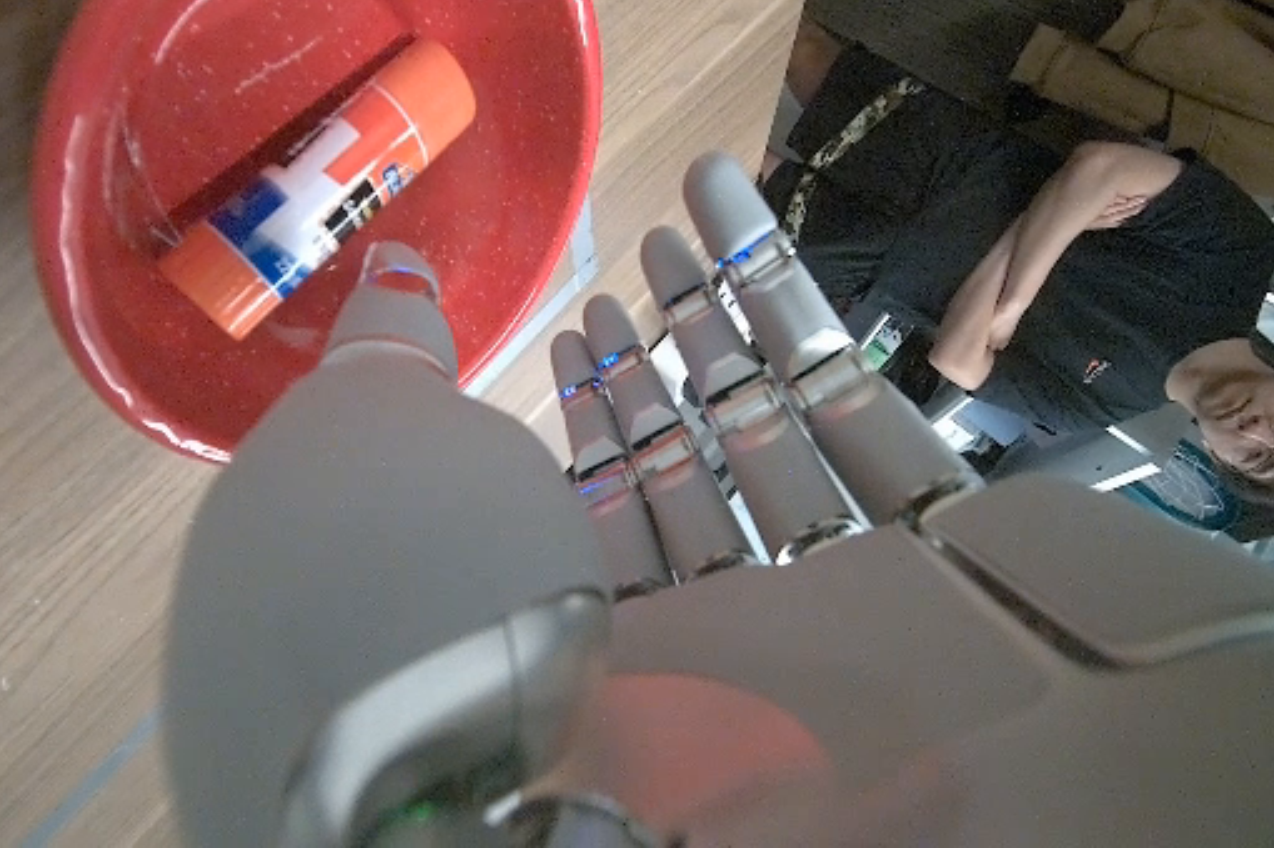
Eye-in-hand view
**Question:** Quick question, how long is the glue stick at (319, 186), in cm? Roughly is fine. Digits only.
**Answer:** 10

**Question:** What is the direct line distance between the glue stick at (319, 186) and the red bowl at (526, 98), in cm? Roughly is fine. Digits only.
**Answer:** 8

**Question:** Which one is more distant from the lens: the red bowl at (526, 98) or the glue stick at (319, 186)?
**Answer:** red bowl

